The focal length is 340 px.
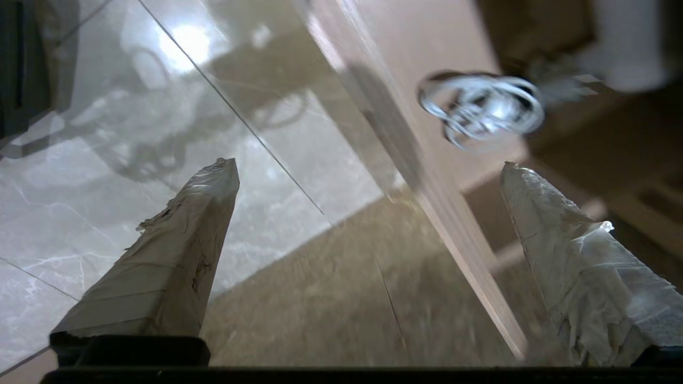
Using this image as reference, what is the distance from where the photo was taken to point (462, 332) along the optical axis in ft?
1.54

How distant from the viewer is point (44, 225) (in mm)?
693

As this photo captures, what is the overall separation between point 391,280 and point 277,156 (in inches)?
12.95

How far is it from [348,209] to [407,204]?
144 mm

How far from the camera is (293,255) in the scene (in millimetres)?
824

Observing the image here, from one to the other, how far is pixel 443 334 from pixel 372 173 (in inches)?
14.68

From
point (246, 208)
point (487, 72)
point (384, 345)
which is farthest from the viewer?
point (246, 208)

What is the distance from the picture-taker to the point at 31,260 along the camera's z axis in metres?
0.73

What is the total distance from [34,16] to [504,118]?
693 millimetres

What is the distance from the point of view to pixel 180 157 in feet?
2.19

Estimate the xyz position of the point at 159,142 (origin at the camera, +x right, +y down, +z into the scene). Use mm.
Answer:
(-346, -95, 647)

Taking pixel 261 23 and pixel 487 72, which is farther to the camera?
pixel 261 23

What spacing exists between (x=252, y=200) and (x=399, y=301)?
1.235 feet

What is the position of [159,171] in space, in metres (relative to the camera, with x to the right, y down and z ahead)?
(-0.364, -0.042, 0.678)

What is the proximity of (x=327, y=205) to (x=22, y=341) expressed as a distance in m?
0.82

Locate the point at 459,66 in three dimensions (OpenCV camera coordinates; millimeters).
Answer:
(133, -144, 393)

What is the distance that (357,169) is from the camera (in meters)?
0.74

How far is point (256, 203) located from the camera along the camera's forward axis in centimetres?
74.9

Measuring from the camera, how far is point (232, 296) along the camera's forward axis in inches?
33.20

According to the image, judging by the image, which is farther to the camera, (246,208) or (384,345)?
(246,208)

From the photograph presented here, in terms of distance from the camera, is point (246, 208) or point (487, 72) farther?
point (246, 208)

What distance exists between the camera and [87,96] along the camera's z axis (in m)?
0.59

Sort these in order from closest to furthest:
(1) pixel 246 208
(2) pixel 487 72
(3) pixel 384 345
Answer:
1. (2) pixel 487 72
2. (3) pixel 384 345
3. (1) pixel 246 208
